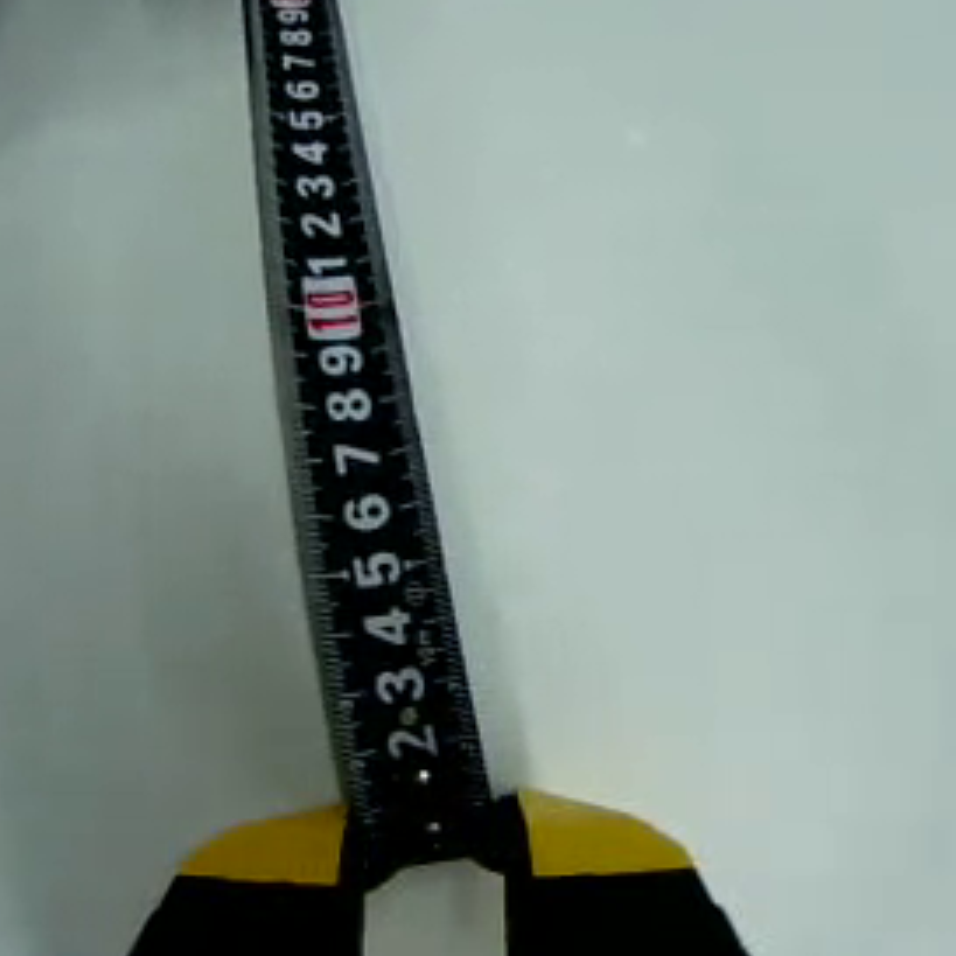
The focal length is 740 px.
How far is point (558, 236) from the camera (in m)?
0.15
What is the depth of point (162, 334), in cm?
15.3
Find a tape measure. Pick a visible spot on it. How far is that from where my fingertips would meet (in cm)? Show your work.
Where the fingertips would meet: at (470, 792), depth ≈ 12.5 cm
Tape measure: at (383, 621), depth ≈ 12.2 cm
Ahead = object depth - fingertip depth = 12.2 - 12.5 = -0.3 cm
Right of the fingertips ≈ -1.5 cm
Down from the fingertips ≈ -3.4 cm
Total distance = sqrt(ahead^2 + right^2 + down^2) = sqrt((-0.3)^2 + (-1.5)^2 + (-3.4)^2) = 3.7 cm
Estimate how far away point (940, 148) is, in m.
0.16
